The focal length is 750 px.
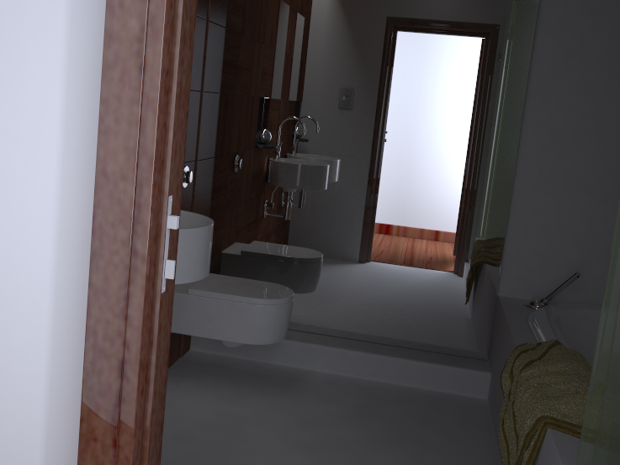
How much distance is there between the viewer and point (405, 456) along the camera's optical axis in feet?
9.32

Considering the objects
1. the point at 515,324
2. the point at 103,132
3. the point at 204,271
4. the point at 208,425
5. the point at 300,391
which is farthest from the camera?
the point at 300,391

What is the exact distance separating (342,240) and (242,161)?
63 cm

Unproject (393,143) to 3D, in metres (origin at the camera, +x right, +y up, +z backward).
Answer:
(0.39, 0.42, -3.56)

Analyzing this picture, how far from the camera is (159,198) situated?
1.00 metres

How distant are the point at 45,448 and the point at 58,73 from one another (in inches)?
21.9

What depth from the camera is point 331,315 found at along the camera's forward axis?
3.74 meters

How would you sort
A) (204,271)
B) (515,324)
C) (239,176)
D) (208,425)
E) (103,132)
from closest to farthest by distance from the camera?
(103,132)
(204,271)
(208,425)
(515,324)
(239,176)

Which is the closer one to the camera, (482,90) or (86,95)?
(86,95)

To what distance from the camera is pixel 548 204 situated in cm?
351

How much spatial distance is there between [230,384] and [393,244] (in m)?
1.03

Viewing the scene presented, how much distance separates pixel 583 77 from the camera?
3.41m

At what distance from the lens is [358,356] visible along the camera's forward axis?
3579mm

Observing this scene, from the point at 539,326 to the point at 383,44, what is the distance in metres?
1.46

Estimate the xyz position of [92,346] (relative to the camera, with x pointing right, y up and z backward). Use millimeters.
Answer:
(-299, -156, -1013)

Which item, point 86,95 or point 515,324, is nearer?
point 86,95

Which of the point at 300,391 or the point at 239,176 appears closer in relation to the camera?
the point at 300,391

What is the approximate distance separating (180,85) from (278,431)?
2156 mm

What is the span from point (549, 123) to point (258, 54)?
1.40 metres

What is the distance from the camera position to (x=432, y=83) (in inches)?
137

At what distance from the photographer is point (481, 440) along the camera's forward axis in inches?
121

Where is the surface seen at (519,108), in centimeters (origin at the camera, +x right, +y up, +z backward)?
(95, 57, -344)

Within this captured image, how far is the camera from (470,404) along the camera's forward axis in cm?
342
